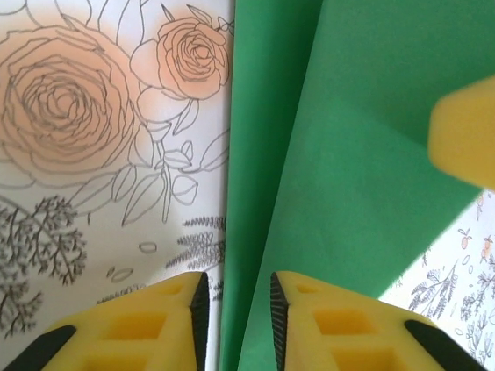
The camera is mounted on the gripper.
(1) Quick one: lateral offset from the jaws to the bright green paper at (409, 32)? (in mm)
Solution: From here, 54 millimeters right.
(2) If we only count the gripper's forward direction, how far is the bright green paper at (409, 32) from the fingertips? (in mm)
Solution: 46 millimeters in the pointing direction.
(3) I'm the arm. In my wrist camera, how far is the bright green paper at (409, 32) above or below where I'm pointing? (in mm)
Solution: Jog 61 millimeters up.
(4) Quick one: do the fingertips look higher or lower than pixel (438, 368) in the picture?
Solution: The fingertips are higher in the picture.
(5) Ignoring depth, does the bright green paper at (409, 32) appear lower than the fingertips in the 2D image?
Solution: No.
